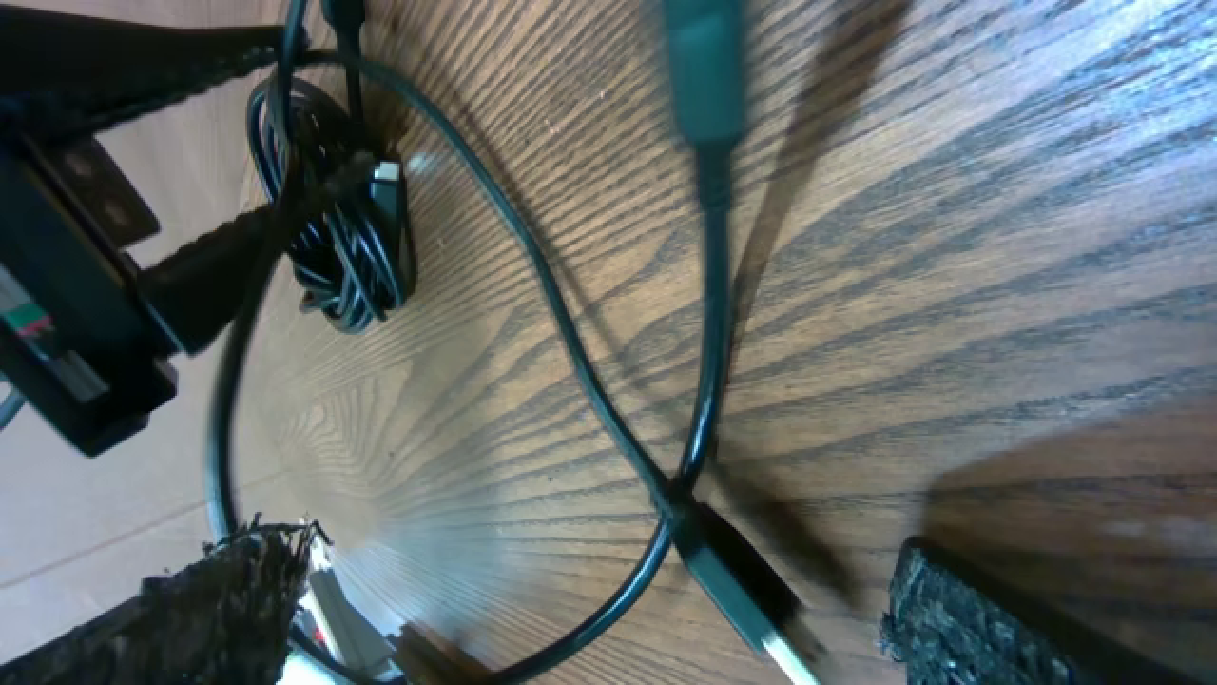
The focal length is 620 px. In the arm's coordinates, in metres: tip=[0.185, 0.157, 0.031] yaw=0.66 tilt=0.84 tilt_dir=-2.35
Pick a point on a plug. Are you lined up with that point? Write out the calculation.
Plug: pixel (753, 598)
Spot straight below the gripper: (770, 444)
Offset right in the picture ≈ 0.007 m (measured parallel to the ground, though from here the point appears left of the landing spot)
Offset up in the picture ≈ -0.031 m
Picture right, in the arm's axes = (cos(yaw), sin(yaw)) = (cos(0.66), sin(0.66)) = (0.790, 0.613)
Picture up, in the arm's axes = (-sin(yaw), cos(yaw)) = (-0.613, 0.790)
Move = offset right * picture right + offset up * picture up = 0.007 * (0.790, 0.613) + (-0.031) * (-0.613, 0.790) = (0.025, -0.020) m
Goal = tip + move = (0.185, 0.157) + (0.025, -0.020) = (0.210, 0.137) m
Distance to move = sqrt(0.025^2 + (-0.020)^2) = 0.032 m
Lined up (within 0.02 m)? 0.032 >= 0.02, so no
